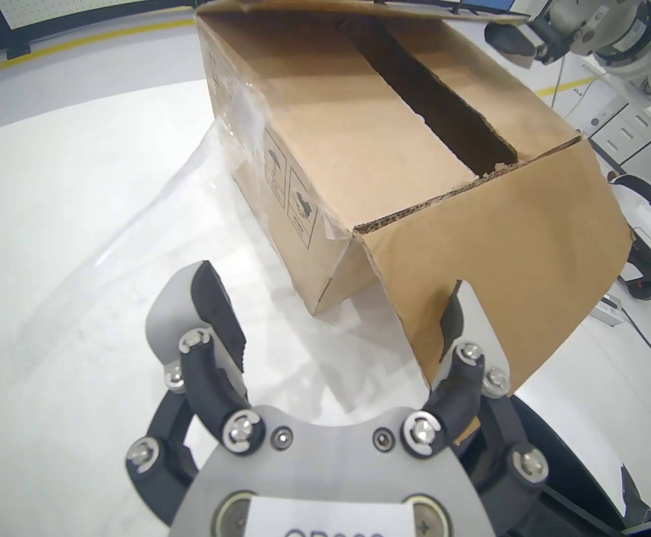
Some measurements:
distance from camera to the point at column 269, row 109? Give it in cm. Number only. 14.8
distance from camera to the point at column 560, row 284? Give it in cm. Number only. 17.3
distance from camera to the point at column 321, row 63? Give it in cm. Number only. 17.8
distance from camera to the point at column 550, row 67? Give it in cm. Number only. 284.9
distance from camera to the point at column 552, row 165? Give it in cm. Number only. 18.7
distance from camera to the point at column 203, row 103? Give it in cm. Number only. 36.6
